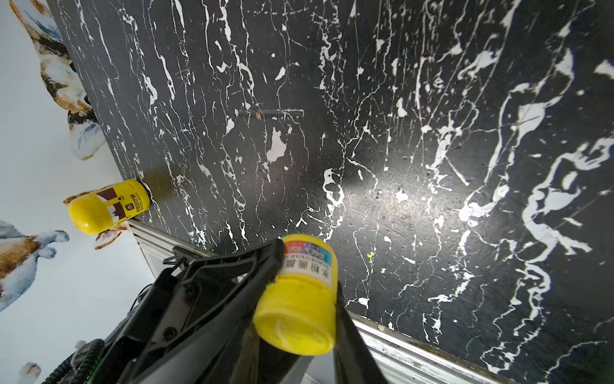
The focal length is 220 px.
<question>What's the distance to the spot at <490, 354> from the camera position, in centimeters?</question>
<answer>Around 22.9cm</answer>
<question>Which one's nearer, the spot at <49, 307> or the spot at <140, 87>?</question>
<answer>The spot at <140, 87></answer>
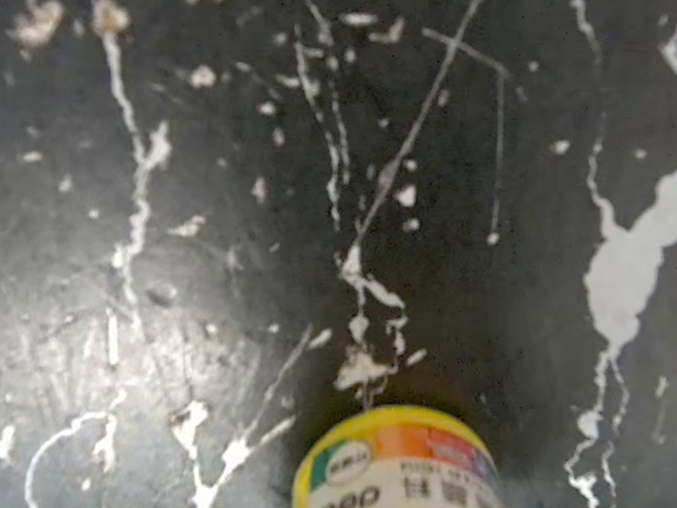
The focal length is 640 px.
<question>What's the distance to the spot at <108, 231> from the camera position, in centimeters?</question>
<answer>Around 8.9cm</answer>
